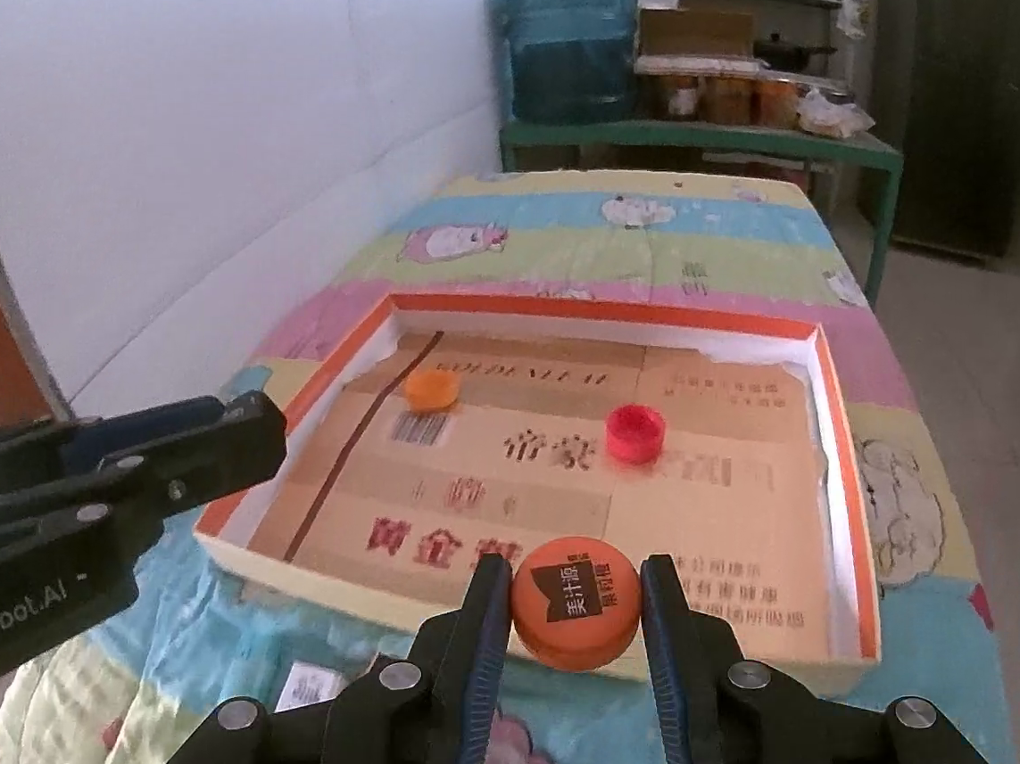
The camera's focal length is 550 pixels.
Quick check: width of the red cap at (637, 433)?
0.03 metres.

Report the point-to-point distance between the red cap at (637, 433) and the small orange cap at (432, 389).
0.12 metres.

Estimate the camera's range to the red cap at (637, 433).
0.28 metres.

